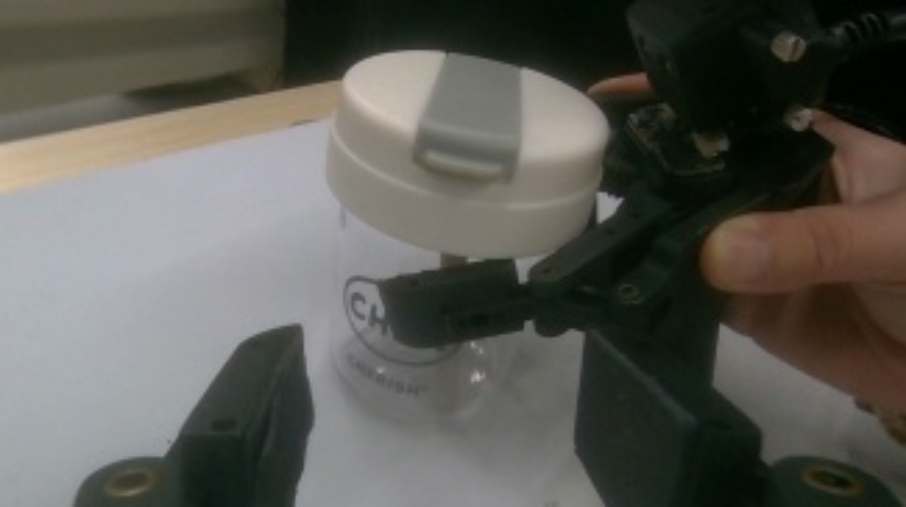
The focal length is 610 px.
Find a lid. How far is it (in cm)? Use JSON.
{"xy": [469, 137], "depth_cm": 14.8}
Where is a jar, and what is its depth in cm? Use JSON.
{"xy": [405, 377], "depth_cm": 21.5}
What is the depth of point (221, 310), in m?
0.269
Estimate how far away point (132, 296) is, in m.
0.268
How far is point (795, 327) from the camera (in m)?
0.198
